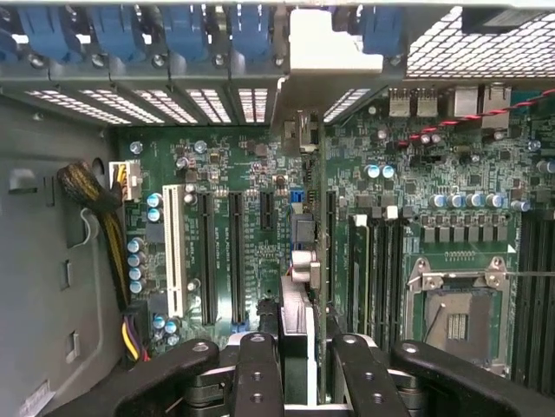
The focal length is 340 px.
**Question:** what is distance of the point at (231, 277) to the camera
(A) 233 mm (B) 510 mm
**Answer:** A

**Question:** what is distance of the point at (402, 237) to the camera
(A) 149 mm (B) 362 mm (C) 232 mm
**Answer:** C

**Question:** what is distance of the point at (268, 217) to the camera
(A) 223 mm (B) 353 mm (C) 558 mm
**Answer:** A

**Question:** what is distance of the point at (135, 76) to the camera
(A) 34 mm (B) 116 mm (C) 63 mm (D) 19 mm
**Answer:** B

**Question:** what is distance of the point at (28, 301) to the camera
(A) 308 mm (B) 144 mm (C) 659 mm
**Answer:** B

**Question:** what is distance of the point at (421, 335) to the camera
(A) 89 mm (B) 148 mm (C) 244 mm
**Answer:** C

